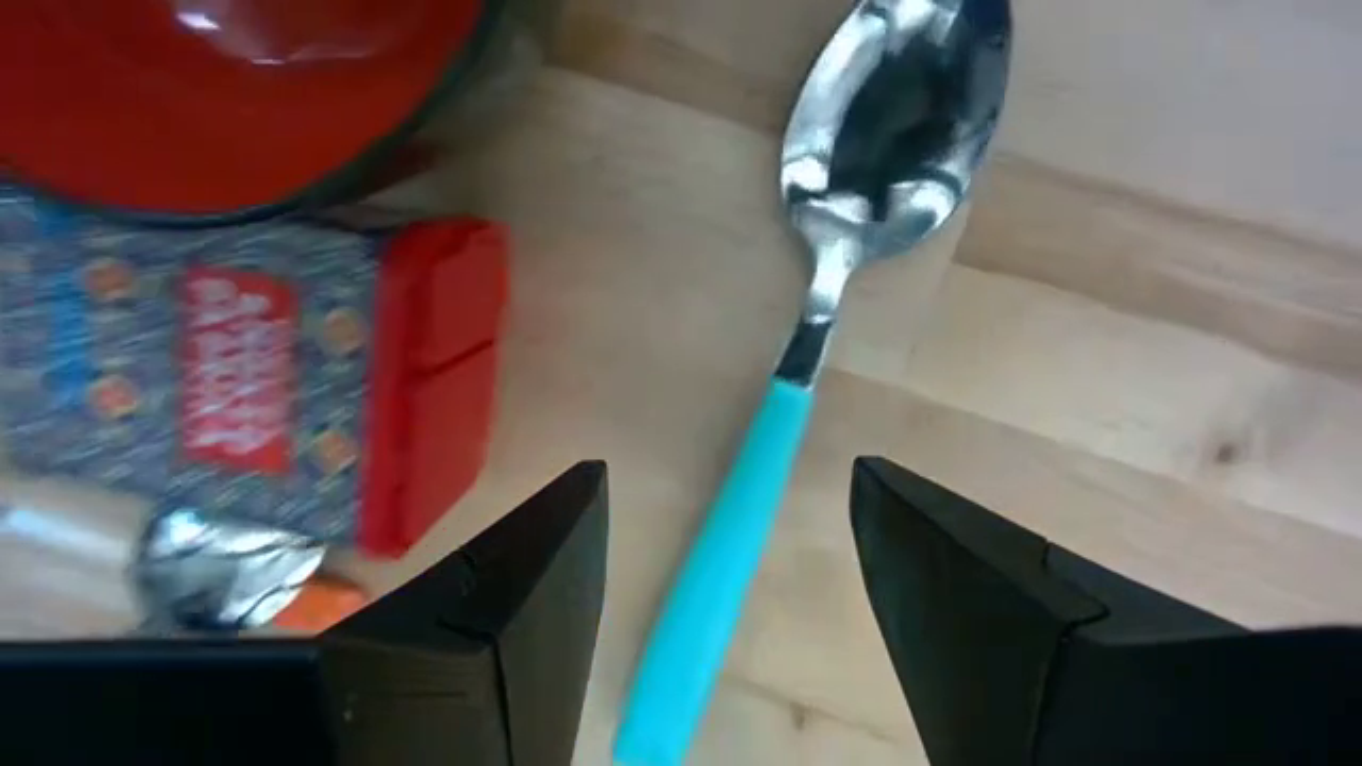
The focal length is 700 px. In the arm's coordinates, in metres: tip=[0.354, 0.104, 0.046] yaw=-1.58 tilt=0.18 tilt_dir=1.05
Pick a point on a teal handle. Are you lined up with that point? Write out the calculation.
Teal handle: pixel (696, 624)
Going straight down, the gripper lands at: (757, 406)
Offset right in the image ~ -0.012 m
Offset up in the image ~ -0.056 m
Image right, in the arm's axes = (cos(yaw), sin(yaw)) = (cos(-1.58), sin(-1.58)) = (-0.009, -1.000)
Image up, in the arm's axes = (-sin(yaw), cos(yaw)) = (1.000, -0.009)
Move = offset right * image right + offset up * image up = -0.012 * (-0.009, -1.000) + (-0.056) * (1.000, -0.009) = (-0.056, 0.013) m
New position = tip + move = (0.354, 0.104) + (-0.056, 0.013) = (0.298, 0.117) m
Distance to move = sqrt((-0.056)**2 + 0.013**2) = 0.057 m
Lined up (within 0.02 m)? 0.057 >= 0.02, so no
